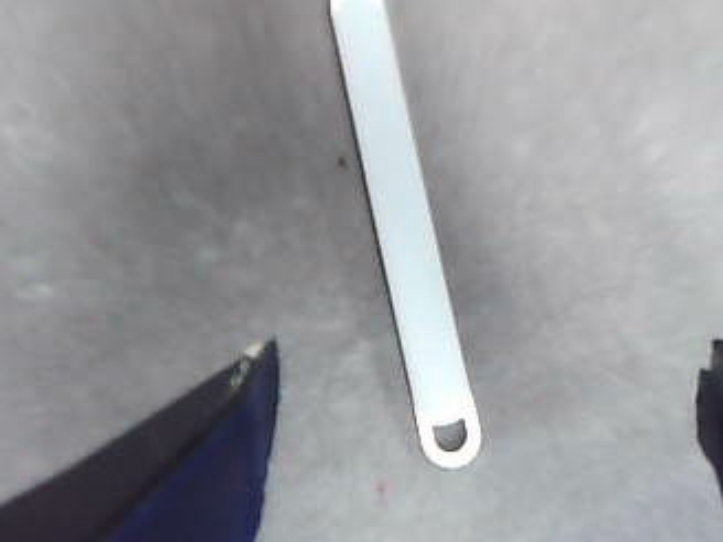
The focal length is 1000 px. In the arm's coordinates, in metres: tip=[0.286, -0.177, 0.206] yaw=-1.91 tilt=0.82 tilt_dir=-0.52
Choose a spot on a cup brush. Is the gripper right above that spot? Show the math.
Cup brush: pixel (393, 199)
Spot straight below the gripper: (373, 535)
Gap right in the image ≈ -0.001 m
Gap up in the image ≈ 0.102 m
Image right, in the arm's axes = (cos(yaw), sin(yaw)) = (cos(-1.91), sin(-1.91)) = (-0.333, -0.943)
Image up, in the arm's axes = (-sin(yaw), cos(yaw)) = (0.943, -0.333)
Move = gap right · image right + gap up · image up = -0.001 · (-0.333, -0.943) + 0.102 · (0.943, -0.333) = (0.097, -0.033) m
New position = tip + move = (0.286, -0.177) + (0.097, -0.033) = (0.383, -0.210) m
Length of the move = √(0.097² + (-0.033)²) = 0.102 m
Lined up (within 0.02 m)? 0.102 ≥ 0.02, so no
